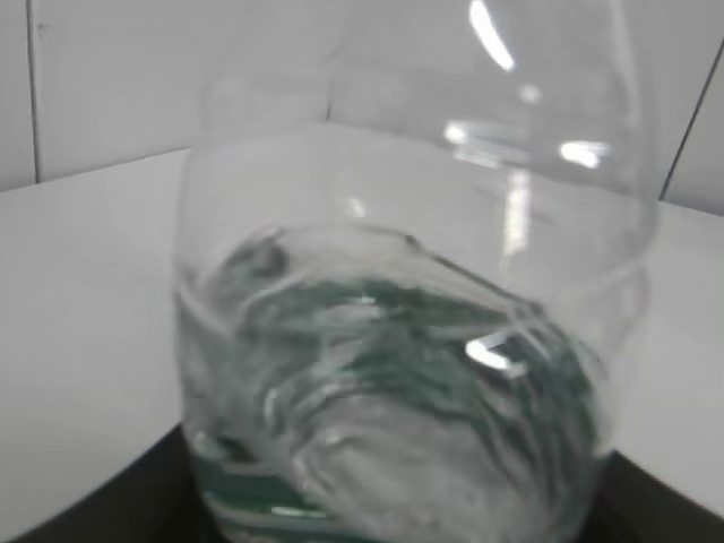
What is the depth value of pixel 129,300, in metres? 0.252 metres
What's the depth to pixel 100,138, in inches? 15.1 inches
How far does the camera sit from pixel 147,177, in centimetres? 37.4 centimetres
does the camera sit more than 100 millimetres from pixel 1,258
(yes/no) yes
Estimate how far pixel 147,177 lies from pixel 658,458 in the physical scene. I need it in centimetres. 32.8 centimetres
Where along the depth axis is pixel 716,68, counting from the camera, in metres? 0.464 metres
